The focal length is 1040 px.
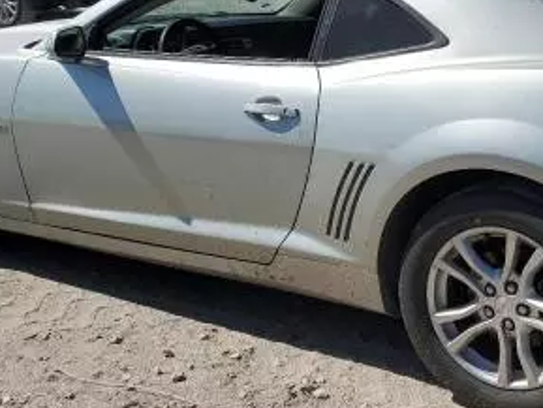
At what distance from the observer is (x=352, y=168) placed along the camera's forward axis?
133 inches

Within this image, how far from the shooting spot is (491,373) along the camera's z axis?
3.27 m

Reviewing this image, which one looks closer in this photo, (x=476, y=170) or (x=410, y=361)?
(x=476, y=170)

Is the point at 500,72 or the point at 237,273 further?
the point at 237,273

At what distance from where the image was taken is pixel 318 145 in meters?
3.45

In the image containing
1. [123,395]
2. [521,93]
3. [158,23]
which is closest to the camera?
[521,93]

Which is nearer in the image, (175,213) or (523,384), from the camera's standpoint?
(523,384)

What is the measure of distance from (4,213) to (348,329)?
160 centimetres

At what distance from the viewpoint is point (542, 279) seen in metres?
3.13

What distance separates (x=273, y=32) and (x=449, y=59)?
949 mm

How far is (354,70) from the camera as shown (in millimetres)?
3445

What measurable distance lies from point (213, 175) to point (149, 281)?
1016 mm

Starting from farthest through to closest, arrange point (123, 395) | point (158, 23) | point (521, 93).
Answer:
point (158, 23), point (123, 395), point (521, 93)

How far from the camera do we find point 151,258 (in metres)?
4.13

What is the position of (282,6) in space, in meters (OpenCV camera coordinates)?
(0.05, -0.85, 4.47)

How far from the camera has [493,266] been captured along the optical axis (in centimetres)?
320

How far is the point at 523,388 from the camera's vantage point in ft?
10.5

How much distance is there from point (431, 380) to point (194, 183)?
3.62ft

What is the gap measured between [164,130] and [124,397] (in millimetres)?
961

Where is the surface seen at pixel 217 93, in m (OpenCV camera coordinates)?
(-0.19, -0.40, 3.75)

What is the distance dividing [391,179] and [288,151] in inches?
16.8

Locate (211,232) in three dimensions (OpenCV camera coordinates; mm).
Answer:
(-215, 101, 3843)

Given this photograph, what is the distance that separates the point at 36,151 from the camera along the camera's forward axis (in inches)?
171
